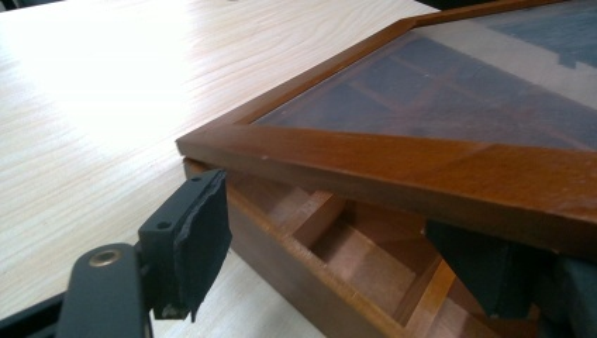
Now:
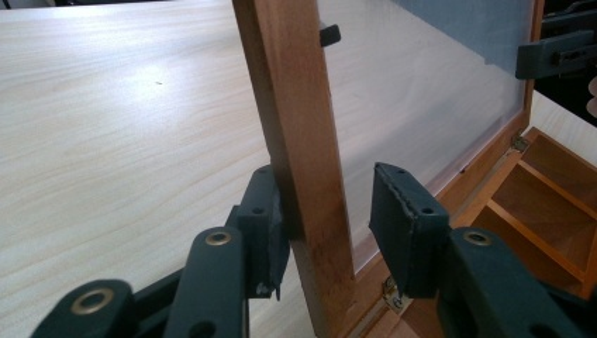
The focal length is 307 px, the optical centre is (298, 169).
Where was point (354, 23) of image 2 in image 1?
out of view
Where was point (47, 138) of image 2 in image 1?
out of view
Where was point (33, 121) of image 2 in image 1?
out of view
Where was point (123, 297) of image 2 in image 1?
on the gripper
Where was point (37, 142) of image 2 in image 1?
out of view
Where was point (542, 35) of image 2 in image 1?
out of view
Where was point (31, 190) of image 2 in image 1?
out of view
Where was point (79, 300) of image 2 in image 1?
on the gripper
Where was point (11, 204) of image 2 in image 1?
out of view
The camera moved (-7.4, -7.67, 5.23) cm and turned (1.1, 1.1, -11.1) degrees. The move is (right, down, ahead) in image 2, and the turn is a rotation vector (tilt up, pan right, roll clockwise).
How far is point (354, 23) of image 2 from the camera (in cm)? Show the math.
In image 1: out of view, so can't triangulate
Depth by eye ≈ 9.2 cm
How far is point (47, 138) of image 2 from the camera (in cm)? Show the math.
In image 1: out of view, so can't triangulate
Depth by eye ≈ 18.7 cm
